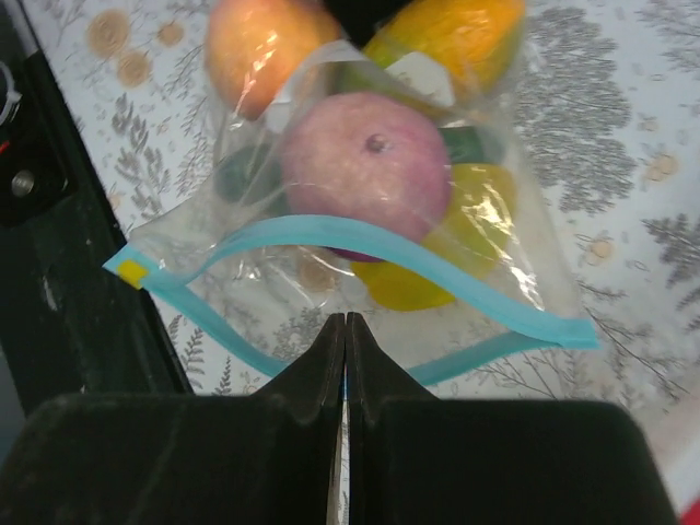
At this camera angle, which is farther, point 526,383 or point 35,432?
point 526,383

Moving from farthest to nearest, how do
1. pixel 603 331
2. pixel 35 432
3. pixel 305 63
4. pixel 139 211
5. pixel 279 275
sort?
pixel 139 211
pixel 279 275
pixel 603 331
pixel 305 63
pixel 35 432

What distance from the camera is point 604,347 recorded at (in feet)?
0.794

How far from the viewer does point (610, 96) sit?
253 mm

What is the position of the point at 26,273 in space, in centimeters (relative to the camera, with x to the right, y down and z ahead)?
(-24.9, 0.5, 32.7)

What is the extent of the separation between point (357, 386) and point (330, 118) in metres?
0.141

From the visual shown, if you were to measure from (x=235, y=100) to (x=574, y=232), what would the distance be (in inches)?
8.17

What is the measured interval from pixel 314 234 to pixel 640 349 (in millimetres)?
200

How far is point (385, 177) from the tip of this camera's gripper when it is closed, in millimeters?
69

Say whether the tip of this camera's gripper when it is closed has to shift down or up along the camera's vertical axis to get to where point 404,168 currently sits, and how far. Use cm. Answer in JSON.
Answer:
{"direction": "up", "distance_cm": 6.2}

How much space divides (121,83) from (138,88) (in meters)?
0.015

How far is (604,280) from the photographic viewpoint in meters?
0.245

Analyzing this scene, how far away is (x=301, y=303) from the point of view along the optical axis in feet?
0.921

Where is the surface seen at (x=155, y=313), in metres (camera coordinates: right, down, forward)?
(-0.138, 0.033, 0.303)

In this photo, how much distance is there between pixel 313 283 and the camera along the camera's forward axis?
28.0 centimetres

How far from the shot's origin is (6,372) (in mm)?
323

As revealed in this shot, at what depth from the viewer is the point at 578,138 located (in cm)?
25.5

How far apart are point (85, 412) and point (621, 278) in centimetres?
27.4

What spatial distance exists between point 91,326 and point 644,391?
36.2cm

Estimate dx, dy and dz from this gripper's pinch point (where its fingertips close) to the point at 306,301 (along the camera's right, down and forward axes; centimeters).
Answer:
(-2.7, 0.3, 13.1)

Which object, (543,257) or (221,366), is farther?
(221,366)

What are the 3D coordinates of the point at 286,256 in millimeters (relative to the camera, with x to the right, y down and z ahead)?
(-43, -7, 286)

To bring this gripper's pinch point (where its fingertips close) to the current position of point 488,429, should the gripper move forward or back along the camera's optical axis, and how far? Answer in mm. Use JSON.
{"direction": "back", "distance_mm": 116}

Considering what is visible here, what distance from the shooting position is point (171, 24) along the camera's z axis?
32.1 centimetres

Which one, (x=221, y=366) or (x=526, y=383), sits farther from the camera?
(x=221, y=366)

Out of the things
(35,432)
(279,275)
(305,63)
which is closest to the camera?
(35,432)

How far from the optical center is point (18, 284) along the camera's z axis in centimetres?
32.7
